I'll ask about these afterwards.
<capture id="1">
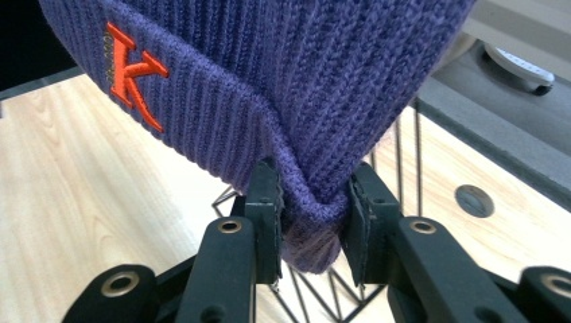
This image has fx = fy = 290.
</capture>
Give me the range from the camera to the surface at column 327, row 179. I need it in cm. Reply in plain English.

The camera sees the surface at column 327, row 179 at a depth of 8.9 cm.

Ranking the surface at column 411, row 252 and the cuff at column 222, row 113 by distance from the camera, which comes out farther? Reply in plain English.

In terms of distance to the camera, between the surface at column 411, row 252 and the cuff at column 222, row 113 the larger belongs to the cuff at column 222, row 113.

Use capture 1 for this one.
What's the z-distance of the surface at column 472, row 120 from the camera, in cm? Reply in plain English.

The z-distance from the camera to the surface at column 472, row 120 is 131.7 cm.

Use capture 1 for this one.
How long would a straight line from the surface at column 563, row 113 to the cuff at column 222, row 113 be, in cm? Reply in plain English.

The surface at column 563, row 113 and the cuff at column 222, row 113 are 184.3 cm apart.

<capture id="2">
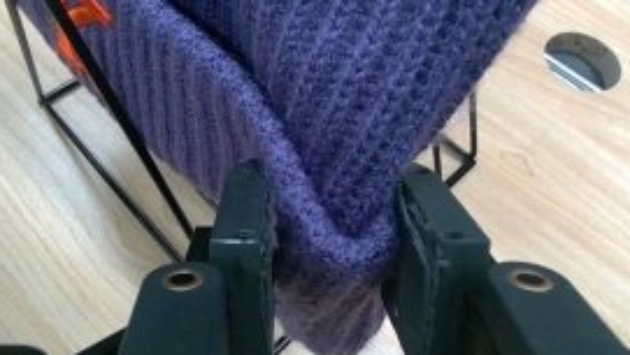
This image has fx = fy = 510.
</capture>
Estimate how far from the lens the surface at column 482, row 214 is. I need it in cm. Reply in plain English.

The scene depth at the surface at column 482, row 214 is 27.2 cm.

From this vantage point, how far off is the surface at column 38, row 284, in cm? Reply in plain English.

The range from the camera to the surface at column 38, row 284 is 23.0 cm.

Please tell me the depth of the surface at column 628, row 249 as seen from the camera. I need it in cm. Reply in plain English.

The depth of the surface at column 628, row 249 is 27.2 cm.

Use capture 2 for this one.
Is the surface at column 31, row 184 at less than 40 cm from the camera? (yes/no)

Yes.

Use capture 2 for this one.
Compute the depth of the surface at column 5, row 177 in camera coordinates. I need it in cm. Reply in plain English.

The surface at column 5, row 177 is at a depth of 25.3 cm.

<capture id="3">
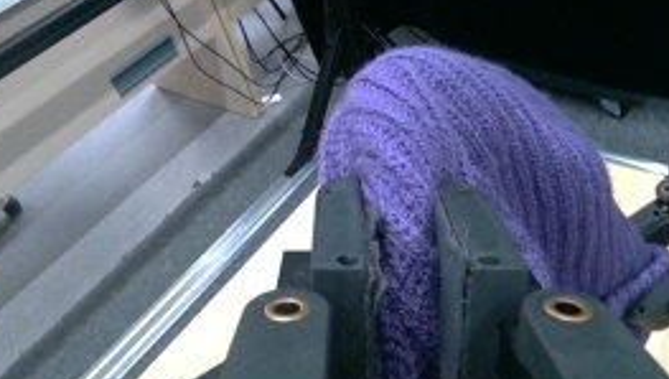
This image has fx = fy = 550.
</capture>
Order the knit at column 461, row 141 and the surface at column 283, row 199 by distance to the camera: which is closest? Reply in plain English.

Weighing the knit at column 461, row 141 against the surface at column 283, row 199 for camera distance, the nearer is the knit at column 461, row 141.

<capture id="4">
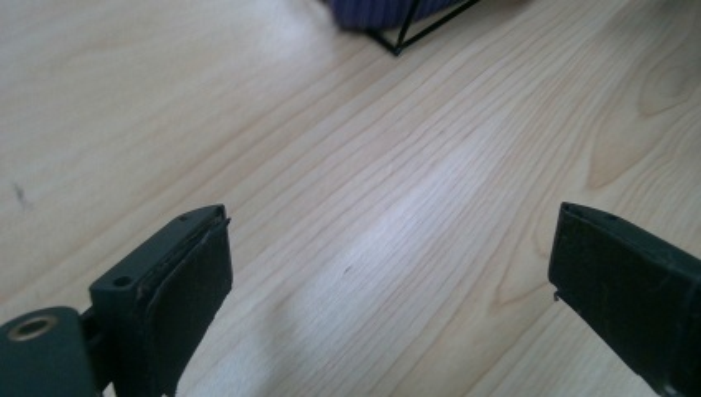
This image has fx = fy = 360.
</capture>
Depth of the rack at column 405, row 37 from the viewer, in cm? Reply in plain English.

The z-distance from the camera to the rack at column 405, row 37 is 19.8 cm.

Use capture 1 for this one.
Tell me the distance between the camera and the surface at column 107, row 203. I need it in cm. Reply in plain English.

From the lens, the surface at column 107, row 203 is about 34.7 cm away.

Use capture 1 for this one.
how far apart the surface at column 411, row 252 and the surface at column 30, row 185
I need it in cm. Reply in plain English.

The surface at column 30, row 185 lies at a distance from the surface at column 411, row 252 of about 44.8 cm.

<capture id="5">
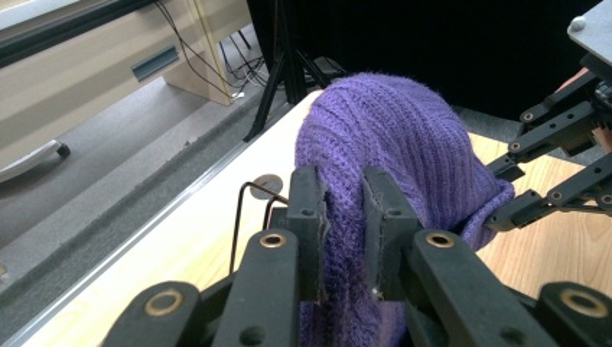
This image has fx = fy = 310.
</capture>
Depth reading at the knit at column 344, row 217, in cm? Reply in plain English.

The knit at column 344, row 217 sits 9.3 cm from the camera.

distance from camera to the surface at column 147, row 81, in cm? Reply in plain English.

The camera is separated from the surface at column 147, row 81 by 127.9 cm.

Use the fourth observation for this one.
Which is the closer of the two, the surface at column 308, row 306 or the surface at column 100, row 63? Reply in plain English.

Out of the surface at column 308, row 306 and the surface at column 100, row 63, closest to the camera is the surface at column 308, row 306.

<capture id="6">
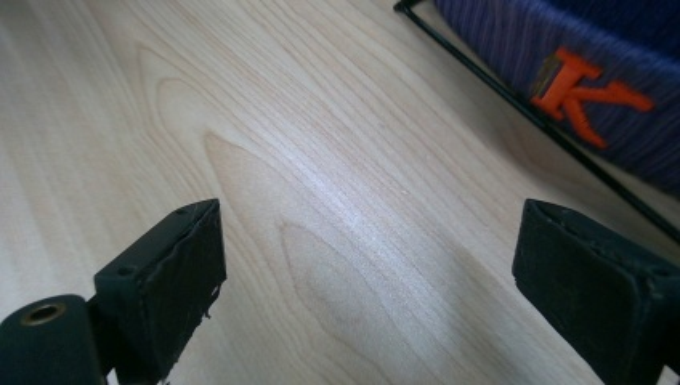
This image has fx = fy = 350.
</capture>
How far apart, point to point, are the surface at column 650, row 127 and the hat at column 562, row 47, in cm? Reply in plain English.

The distance of the surface at column 650, row 127 from the hat at column 562, row 47 is about 3.6 cm.

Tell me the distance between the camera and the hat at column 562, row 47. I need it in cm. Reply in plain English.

From the lens, the hat at column 562, row 47 is about 10.7 cm away.

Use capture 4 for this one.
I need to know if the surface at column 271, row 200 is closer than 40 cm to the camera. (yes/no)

Yes.

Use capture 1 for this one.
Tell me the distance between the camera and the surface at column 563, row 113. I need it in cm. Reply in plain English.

The surface at column 563, row 113 has a depth from the camera of 136.9 cm.

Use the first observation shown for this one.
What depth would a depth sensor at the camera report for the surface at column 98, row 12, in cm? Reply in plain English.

The photo places the surface at column 98, row 12 at a depth of 13.1 cm.

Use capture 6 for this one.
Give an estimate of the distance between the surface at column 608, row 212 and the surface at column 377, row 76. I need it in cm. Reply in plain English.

The distance separating the surface at column 608, row 212 and the surface at column 377, row 76 is roughly 10.8 cm.

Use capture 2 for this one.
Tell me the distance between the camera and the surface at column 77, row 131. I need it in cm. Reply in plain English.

The range from the camera to the surface at column 77, row 131 is 26.9 cm.

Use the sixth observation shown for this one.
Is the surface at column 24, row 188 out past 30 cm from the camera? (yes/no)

No.

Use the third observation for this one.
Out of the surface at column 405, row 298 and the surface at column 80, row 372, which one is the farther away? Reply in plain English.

Of the surface at column 405, row 298 and the surface at column 80, row 372, the one sitting further away is the surface at column 80, row 372.

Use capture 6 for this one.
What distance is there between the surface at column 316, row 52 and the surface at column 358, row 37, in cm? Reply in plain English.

A straight line from the surface at column 316, row 52 to the surface at column 358, row 37 would be 2.2 cm long.

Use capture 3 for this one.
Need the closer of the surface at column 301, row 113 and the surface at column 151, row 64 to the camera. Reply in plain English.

In the depth comparison of the surface at column 301, row 113 and the surface at column 151, row 64, the closer one is the surface at column 151, row 64.

